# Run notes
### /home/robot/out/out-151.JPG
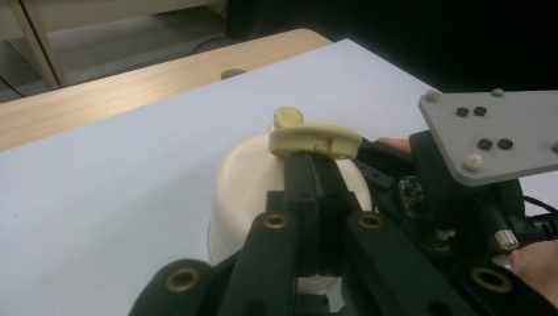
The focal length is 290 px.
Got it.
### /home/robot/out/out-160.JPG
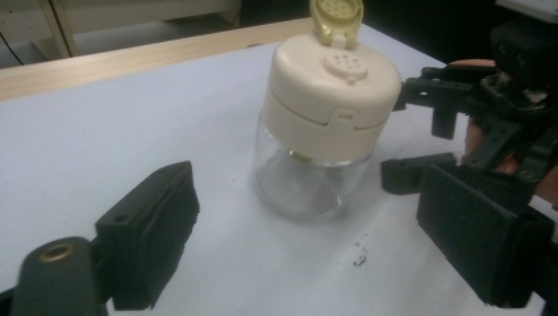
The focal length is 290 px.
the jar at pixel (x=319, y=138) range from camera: 6 inches
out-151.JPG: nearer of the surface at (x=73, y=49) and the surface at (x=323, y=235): the surface at (x=323, y=235)
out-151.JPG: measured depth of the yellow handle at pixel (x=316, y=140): 4 inches
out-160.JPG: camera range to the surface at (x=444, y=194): 3 inches
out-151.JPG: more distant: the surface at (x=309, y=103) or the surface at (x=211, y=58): the surface at (x=211, y=58)
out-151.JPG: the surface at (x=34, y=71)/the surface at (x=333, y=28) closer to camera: the surface at (x=333, y=28)
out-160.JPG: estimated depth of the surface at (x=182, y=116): 11 inches
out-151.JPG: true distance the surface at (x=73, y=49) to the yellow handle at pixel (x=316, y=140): 74 inches
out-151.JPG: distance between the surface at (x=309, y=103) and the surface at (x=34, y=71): 61 inches
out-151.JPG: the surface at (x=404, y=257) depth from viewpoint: 2 inches
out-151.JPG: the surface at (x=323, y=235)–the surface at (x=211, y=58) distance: 17 inches
